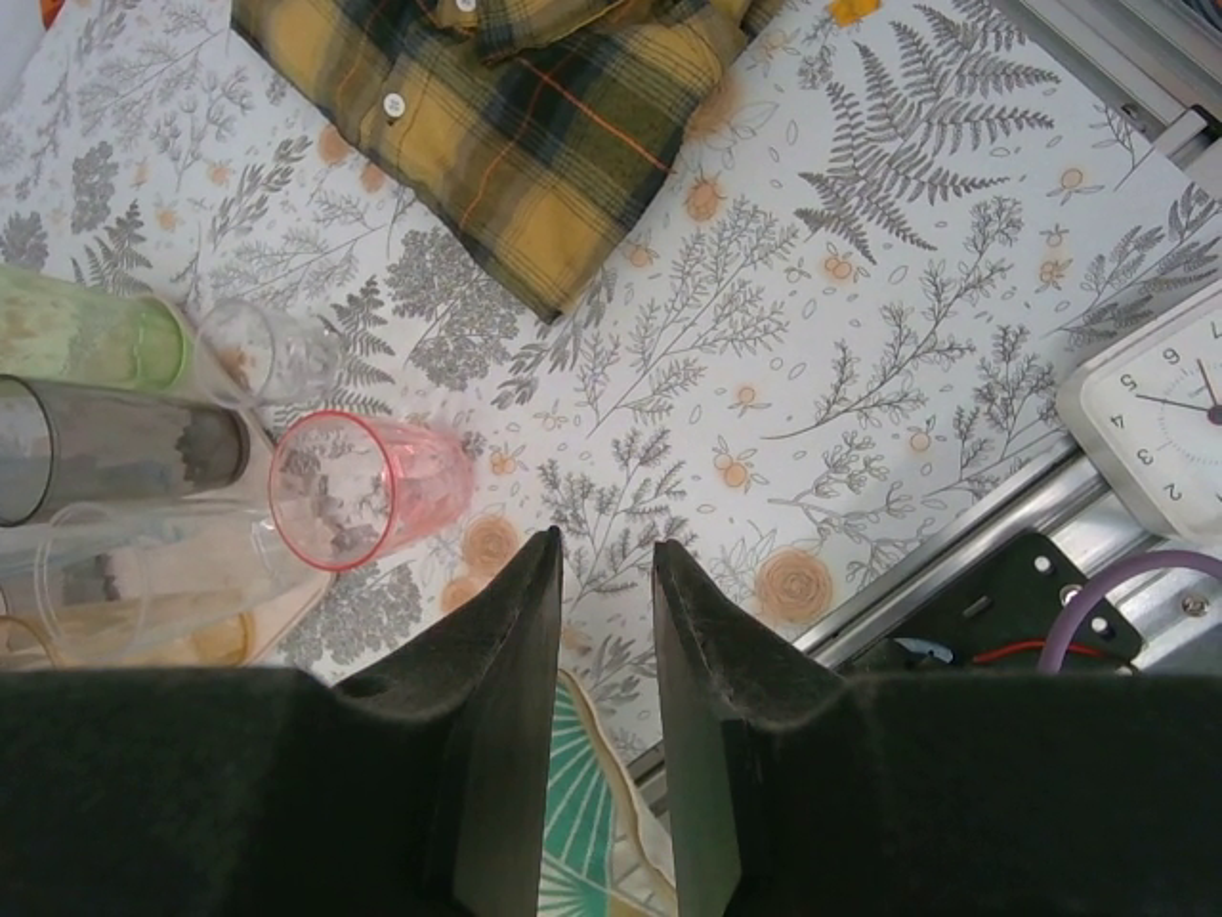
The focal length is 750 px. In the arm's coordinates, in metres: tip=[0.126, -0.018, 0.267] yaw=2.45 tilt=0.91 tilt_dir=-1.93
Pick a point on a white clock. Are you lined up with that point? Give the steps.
White clock: at (1165, 409)
Going straight down, the gripper lands at: (800, 481)
Offset right in the image ≈ 0.150 m
Offset up in the image ≈ 0.036 m
Image right, in the arm's axes = (cos(yaw), sin(yaw)) = (cos(2.45), sin(2.45)) = (-0.770, 0.638)
Image up, in the arm's axes = (-sin(yaw), cos(yaw)) = (-0.638, -0.770)
Move = offset right × image right + offset up × image up = 0.150 × (-0.770, 0.638) + 0.036 × (-0.638, -0.770) = (-0.138, 0.068) m
Goal = tip + move = (0.126, -0.018) + (-0.138, 0.068) = (-0.012, 0.050) m
Length of the move = √((-0.138)² + 0.068²) = 0.154 m
Lined up (within 0.02 m)? 0.154 ≥ 0.02, so no
